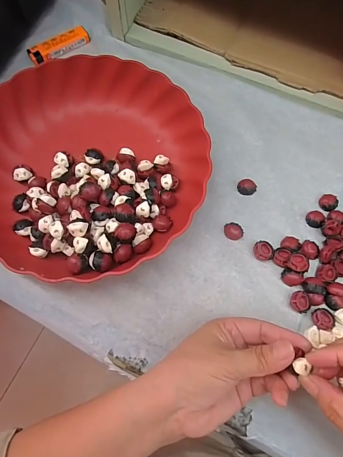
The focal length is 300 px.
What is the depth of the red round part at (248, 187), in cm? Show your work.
Endpoints: (236, 186), (257, 186)
True size ≈ 2.3 cm
Size in the image = 257 - 236 = 21 px
Depth = focal length * true size / size in the image = 300 * 2.3 / 21 = 32.9 cm
